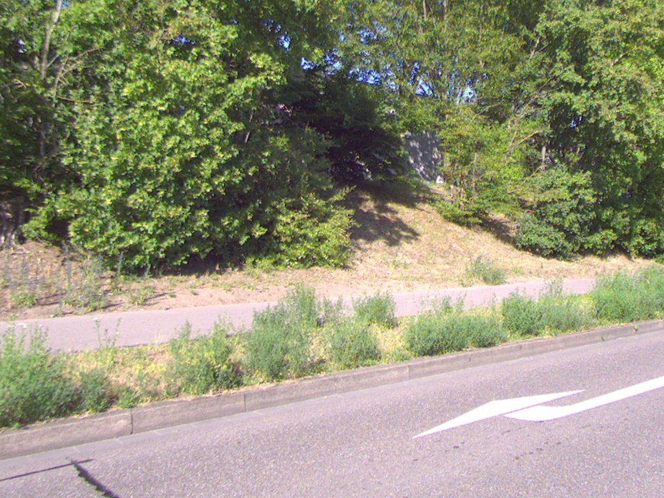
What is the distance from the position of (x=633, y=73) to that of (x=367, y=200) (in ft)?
24.2

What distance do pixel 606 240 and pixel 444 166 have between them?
20.8 feet

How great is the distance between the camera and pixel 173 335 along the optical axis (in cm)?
769

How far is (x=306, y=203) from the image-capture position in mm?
12873

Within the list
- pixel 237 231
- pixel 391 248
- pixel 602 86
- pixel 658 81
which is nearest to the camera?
pixel 237 231

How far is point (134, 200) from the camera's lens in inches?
386

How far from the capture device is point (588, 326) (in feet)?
31.2

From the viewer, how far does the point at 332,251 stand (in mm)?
13395

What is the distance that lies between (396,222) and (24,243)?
909 centimetres

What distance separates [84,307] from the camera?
8.99m

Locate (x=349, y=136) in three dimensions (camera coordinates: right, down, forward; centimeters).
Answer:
(45, -282, 1718)

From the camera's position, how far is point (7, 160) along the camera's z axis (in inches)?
420

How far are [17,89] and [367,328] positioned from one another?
6404mm

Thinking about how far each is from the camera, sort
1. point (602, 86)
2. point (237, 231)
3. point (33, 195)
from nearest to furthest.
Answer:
1. point (33, 195)
2. point (237, 231)
3. point (602, 86)

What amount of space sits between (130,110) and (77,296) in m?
3.25

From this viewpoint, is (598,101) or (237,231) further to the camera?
(598,101)

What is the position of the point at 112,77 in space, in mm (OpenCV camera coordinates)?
(-3512, -2639, 10618)

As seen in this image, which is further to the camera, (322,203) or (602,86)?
(602,86)

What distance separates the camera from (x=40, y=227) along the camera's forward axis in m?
10.3

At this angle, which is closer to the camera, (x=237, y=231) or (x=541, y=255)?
(x=237, y=231)

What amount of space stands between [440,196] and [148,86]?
473 inches

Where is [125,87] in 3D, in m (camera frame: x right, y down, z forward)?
(-3.10, -2.34, 9.96)

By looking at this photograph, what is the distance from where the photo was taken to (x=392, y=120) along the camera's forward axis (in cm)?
1777
